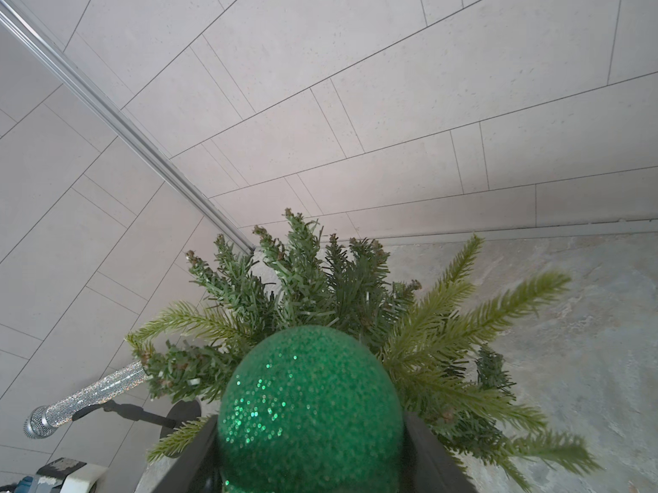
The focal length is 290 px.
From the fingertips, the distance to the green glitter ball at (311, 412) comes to 0.029m.
